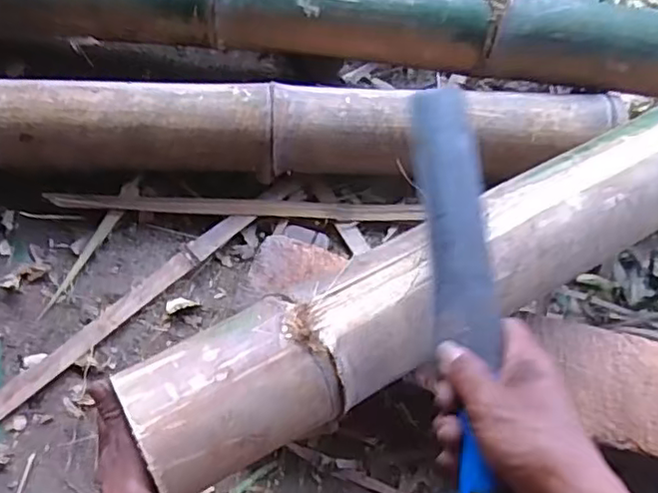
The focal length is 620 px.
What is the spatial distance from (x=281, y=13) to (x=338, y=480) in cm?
53.1

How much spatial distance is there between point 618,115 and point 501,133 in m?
0.132

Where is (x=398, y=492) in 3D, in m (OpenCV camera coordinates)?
(0.065, 0.245, 0.618)

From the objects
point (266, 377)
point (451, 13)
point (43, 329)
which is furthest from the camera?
point (451, 13)

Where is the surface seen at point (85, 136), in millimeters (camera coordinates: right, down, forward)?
(-277, -124, 675)

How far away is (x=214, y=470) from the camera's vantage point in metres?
0.415

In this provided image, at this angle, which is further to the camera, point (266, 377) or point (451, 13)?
point (451, 13)

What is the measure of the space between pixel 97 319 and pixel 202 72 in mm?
405

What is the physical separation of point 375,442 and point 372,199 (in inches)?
11.41

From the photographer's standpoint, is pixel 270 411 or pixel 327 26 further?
pixel 327 26

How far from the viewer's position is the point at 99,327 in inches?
26.29

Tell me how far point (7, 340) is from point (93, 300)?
105mm

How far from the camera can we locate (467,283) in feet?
1.472

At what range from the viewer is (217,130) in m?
0.697

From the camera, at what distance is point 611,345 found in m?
0.600

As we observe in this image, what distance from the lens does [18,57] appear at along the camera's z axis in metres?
0.841

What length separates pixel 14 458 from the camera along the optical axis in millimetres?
603

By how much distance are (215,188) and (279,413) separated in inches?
15.84

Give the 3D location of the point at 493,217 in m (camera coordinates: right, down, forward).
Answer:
(0.134, -0.023, 0.549)

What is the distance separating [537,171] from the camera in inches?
23.67

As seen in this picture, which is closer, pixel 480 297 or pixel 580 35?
pixel 480 297

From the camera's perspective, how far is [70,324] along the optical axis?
67.5cm

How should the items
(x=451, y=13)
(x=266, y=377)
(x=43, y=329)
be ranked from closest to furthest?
(x=266, y=377), (x=43, y=329), (x=451, y=13)
